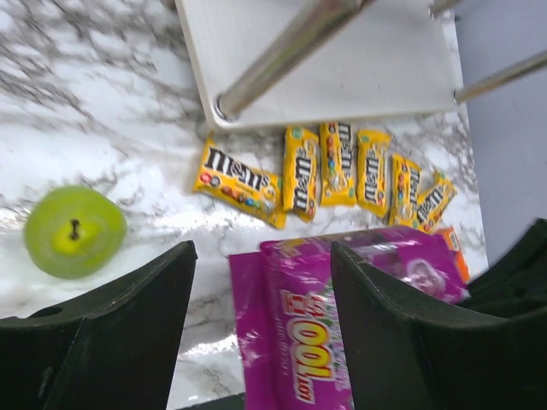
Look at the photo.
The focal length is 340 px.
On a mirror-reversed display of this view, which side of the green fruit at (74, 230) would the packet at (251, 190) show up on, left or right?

left

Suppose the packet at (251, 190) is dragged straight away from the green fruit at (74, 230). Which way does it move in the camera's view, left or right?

right

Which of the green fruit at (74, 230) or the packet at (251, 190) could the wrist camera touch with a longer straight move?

the packet

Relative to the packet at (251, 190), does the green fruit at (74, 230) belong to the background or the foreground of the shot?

the foreground

